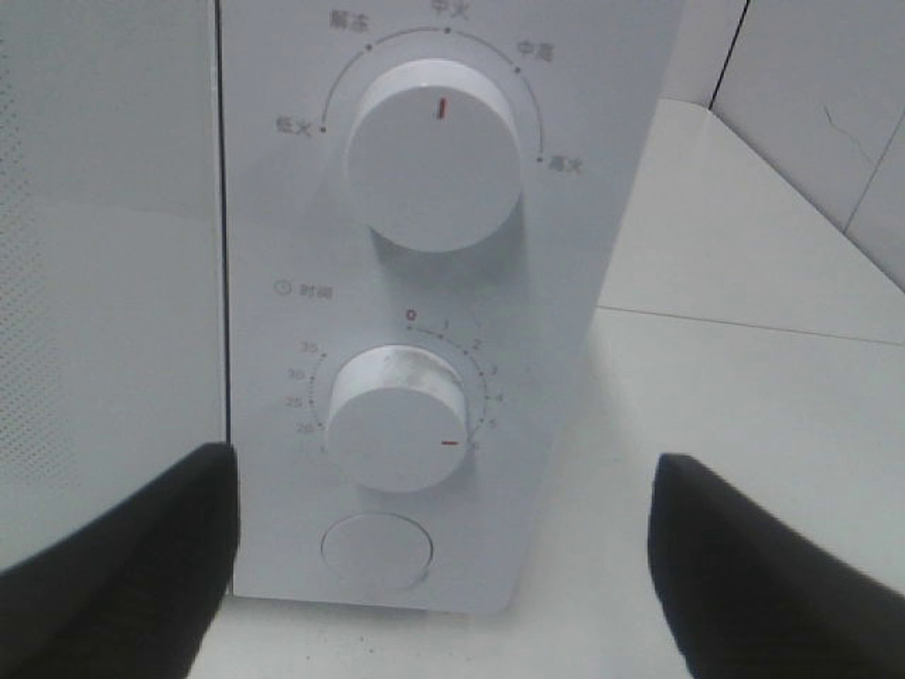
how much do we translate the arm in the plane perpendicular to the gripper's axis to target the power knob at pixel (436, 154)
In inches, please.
left: 0.1 inches and up: 2.0 inches
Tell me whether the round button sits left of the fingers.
yep
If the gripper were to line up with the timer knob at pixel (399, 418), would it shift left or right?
left
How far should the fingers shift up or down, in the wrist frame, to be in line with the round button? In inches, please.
down: 3.0 inches
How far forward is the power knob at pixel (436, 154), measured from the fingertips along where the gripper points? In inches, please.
~1.6 inches
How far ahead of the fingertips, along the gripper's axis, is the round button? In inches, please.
~3.1 inches
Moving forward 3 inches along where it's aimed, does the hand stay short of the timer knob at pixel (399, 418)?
nope
